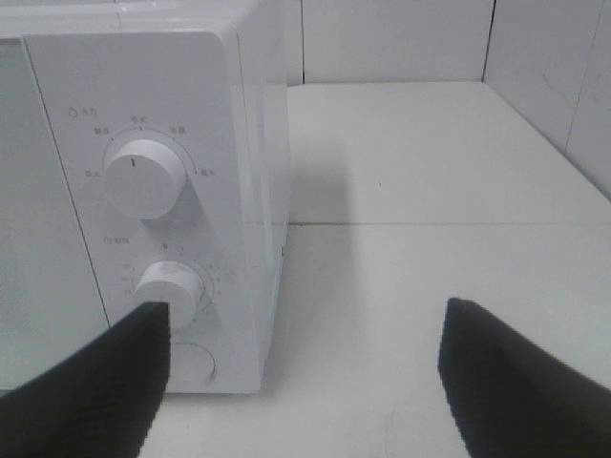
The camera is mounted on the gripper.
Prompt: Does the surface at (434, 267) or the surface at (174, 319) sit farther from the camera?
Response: The surface at (434, 267).

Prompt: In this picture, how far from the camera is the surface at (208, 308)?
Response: ~0.29m.

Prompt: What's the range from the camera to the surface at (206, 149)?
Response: ~0.24m.

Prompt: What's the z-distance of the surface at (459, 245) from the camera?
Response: ~0.51m.

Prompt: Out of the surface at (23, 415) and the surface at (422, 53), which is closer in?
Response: The surface at (23, 415).

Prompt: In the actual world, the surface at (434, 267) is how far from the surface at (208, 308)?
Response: ~0.27m.

